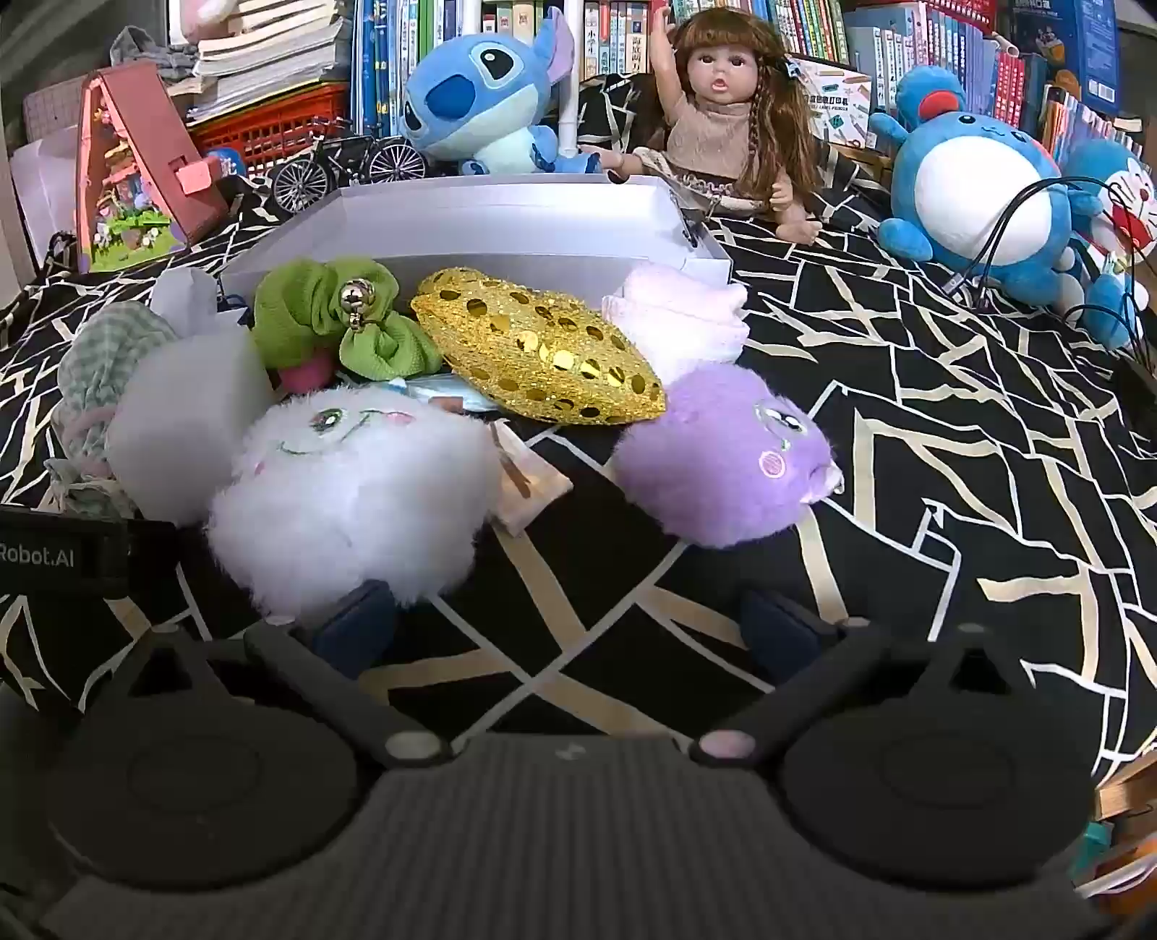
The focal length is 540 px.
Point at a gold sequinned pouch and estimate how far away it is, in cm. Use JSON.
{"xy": [543, 355], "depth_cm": 14.8}
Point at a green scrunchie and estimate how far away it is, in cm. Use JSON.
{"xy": [333, 318], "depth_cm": 19.4}
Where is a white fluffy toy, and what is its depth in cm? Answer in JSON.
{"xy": [347, 498], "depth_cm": 13.5}
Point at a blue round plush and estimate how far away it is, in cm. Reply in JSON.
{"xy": [975, 181], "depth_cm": 33.8}
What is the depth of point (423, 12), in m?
0.43
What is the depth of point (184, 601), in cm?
14.0
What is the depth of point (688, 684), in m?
0.13
